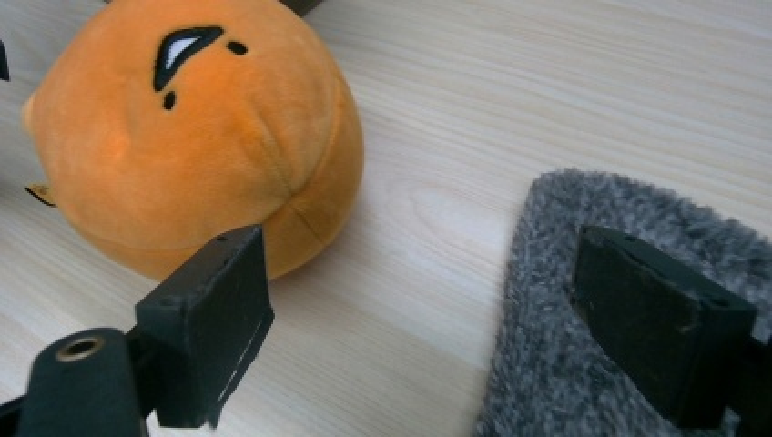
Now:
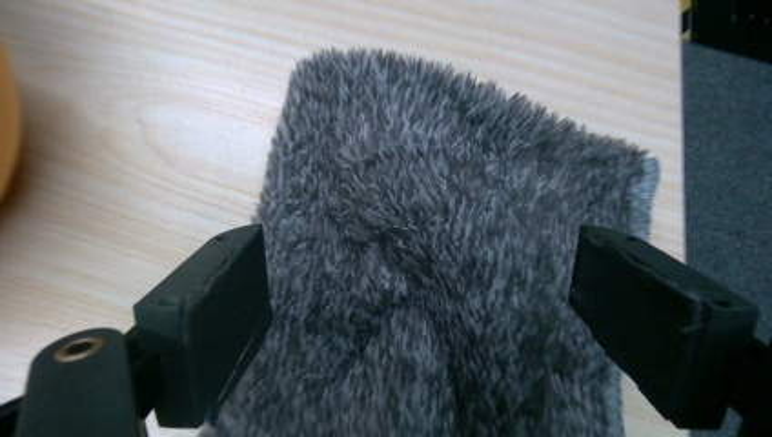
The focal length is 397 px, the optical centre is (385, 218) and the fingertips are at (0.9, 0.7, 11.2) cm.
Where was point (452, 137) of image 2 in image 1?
[677, 245]
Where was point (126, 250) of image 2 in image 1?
[403, 289]
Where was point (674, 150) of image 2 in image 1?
out of view
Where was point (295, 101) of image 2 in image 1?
[541, 201]
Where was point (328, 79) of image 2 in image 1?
[572, 190]
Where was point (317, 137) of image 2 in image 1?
[558, 230]
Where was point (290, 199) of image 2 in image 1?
[534, 272]
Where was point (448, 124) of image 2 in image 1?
[673, 235]
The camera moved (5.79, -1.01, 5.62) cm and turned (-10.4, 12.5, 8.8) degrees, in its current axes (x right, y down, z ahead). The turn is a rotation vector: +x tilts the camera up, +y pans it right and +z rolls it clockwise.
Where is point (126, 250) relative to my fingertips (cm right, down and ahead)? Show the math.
In image 1: (403, 289)
Lens distortion: small
Corrected for the turn = (403, 289) rotated by (10.4, -12.5, -8.8) degrees = (321, 220)
Disparity in x = 321 - 126 = 195 px
Pixels from centre = 321 - 385 = -64 px
Depth = (focal length × move right - pixels from centre × move ahead) / disparity = (397 × 5.79 - (-64) × 5.62) / 195 = (2298.63 - (-359.68)) / 195 = 2658.31 / 195 = 13.6 cm
Right of the camera = (x - centre x) × depth / focal length = (126 - 385) × 13.6 / 397 = -8.9 cm
Down from the camera = (y - centre y) × depth / focal length = (250 - 218) × 13.6 / 397 = 1.1 cm
From the fingertips = (right, down, depth) - fingertips = (-8.9, 1.1, 13.6) - (0.9, 0.7, 11.2) = (-9.8, 0.4, 2.4) cm
If I closed now, would that point be between the fingertips? no
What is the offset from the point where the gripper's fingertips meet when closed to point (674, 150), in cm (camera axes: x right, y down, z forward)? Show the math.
In image 1: out of view, so can't triangulate
Estimated depth ≈ 16.5 cm
Right of the camera ≈ 12.2 cm
Down from the camera ≈ -2.9 cm
From the fingertips = (right, down, depth) - fingertips = (12.2, -2.9, 16.5) - (0.9, 0.7, 11.2) = (11.3, -3.6, 5.3) cm
If I closed now, would that point be between the fingertips? no
